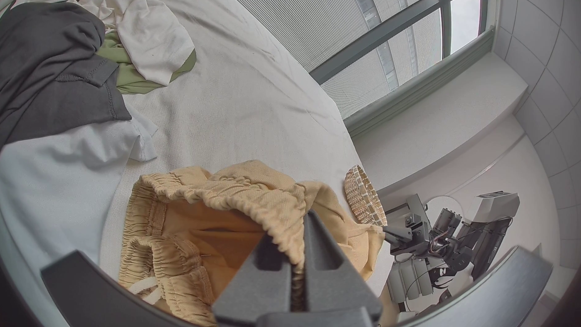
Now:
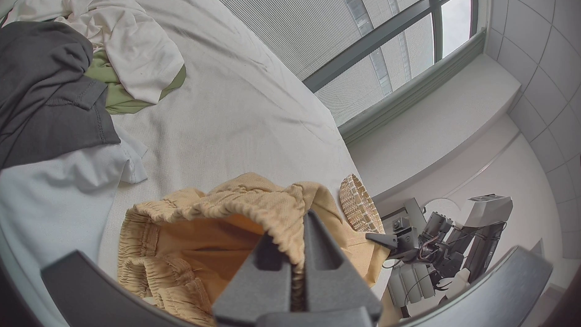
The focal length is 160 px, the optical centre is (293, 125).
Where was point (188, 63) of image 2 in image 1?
[198, 48]
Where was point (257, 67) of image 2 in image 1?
[265, 55]
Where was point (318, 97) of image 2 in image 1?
[324, 89]
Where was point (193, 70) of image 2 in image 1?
[202, 55]
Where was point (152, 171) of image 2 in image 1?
[162, 150]
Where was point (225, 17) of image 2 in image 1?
[233, 6]
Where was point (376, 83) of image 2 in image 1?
[383, 77]
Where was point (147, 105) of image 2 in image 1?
[158, 86]
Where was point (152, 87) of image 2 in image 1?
[163, 68]
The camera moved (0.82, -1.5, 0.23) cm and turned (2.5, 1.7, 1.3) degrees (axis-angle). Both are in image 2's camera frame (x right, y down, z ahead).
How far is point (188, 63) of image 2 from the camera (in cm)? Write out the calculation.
In image 1: (198, 48)
Lens distortion: too large to triangulate
Depth: about 29.7 cm
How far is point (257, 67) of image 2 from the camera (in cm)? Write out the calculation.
In image 1: (265, 55)
Lens distortion: small
Without the rotation = (265, 55) rotated by (-2.5, -1.7, -1.3) degrees = (259, 63)
Disparity in y = 63 - 67 = -4 px, too small to triangulate
Depth: about 62.3 cm
